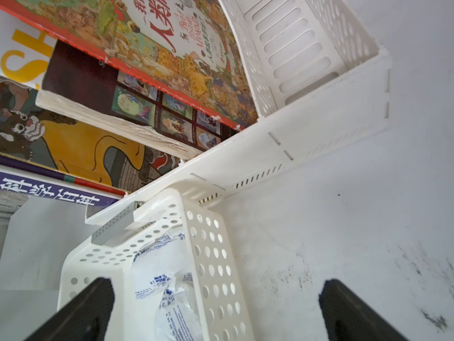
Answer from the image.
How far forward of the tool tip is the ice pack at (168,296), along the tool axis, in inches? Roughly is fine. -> 3
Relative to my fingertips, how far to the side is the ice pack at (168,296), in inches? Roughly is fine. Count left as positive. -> 2
